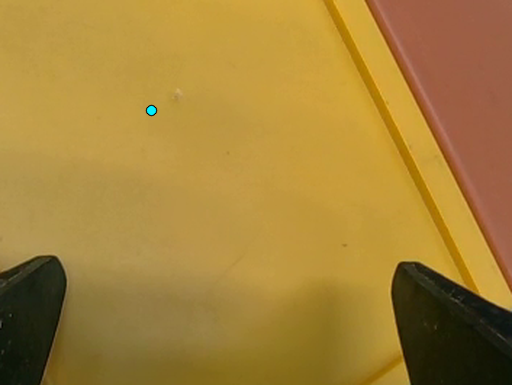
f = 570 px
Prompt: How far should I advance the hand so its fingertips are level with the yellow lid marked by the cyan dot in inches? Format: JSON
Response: {"answer_in": 1.7}

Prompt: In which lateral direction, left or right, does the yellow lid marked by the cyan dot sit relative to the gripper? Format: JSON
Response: {"answer": "left"}

